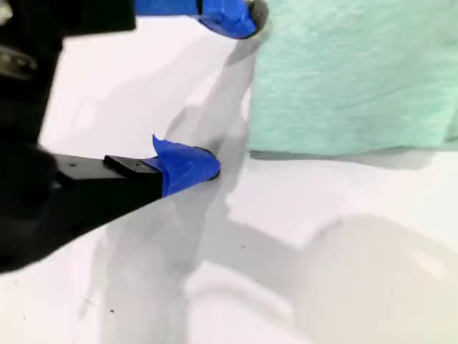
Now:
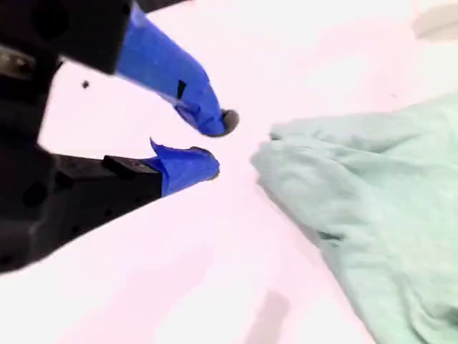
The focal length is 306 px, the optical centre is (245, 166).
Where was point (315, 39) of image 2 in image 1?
out of view
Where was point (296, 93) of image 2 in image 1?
out of view
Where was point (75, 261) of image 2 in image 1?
[98, 106]
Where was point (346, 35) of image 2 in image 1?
out of view
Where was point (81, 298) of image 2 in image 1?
[113, 144]
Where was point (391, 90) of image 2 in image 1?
out of view
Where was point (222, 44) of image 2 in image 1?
out of view
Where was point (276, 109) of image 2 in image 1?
out of view
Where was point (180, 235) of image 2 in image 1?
[223, 53]
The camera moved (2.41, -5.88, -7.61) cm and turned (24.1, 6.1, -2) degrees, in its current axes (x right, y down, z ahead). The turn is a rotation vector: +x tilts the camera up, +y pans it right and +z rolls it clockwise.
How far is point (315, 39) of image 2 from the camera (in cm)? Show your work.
Same point in image 1: out of view, so can't triangulate
Depth by eye ≈ 35.0 cm
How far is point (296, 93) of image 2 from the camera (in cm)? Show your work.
Same point in image 1: out of view, so can't triangulate
Depth by eye ≈ 30.7 cm
